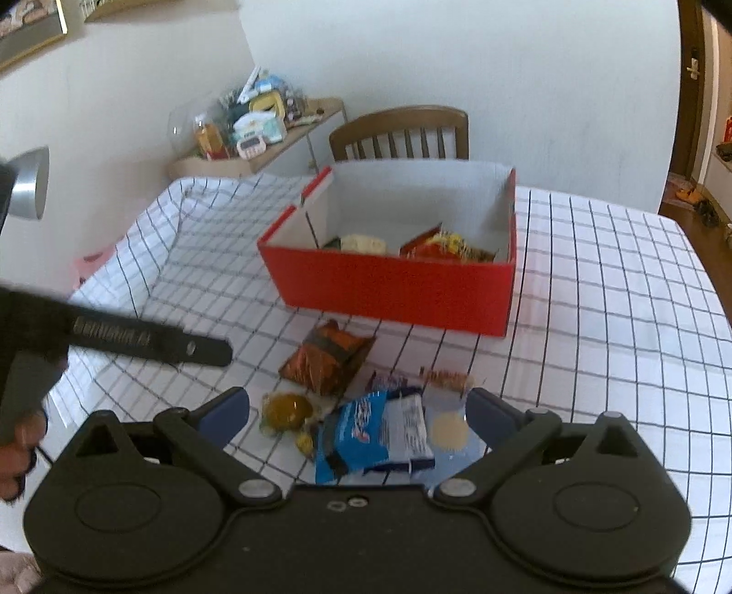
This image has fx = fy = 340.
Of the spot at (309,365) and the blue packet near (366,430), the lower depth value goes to the blue packet near (366,430).
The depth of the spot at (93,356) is 47 cm.
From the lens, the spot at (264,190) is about 74 cm away.
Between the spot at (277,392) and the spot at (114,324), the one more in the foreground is the spot at (114,324).
